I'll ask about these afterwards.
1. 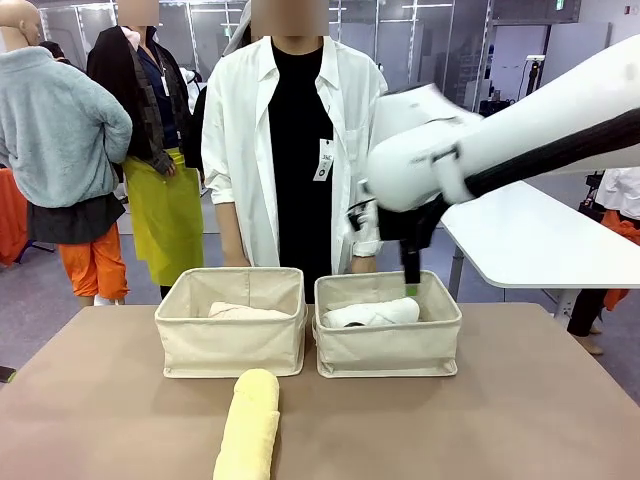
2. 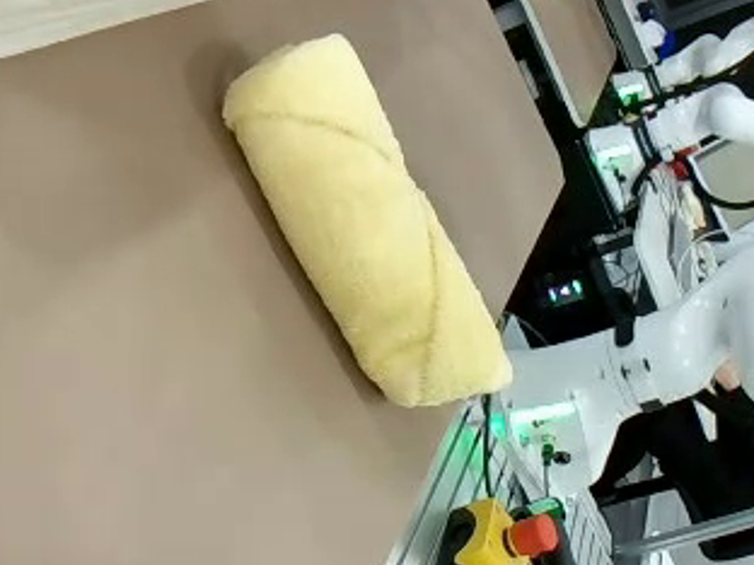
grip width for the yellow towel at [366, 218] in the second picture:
8.0 centimeters
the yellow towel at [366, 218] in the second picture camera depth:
45.1 centimeters
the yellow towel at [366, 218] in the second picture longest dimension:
21.4 centimeters
